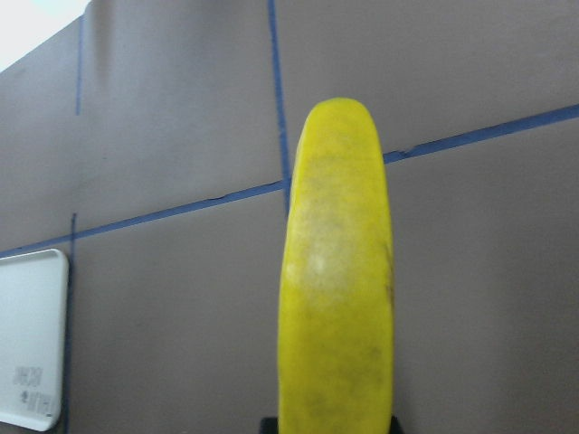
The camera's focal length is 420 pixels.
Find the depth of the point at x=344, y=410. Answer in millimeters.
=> 117 mm.
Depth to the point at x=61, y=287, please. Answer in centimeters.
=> 64.2 cm.
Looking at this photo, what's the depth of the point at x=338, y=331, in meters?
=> 0.120 m.
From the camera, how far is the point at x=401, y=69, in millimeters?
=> 401 mm.
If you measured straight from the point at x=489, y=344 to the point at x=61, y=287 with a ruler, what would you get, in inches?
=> 23.6 in.
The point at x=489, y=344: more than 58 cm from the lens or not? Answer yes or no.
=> No.
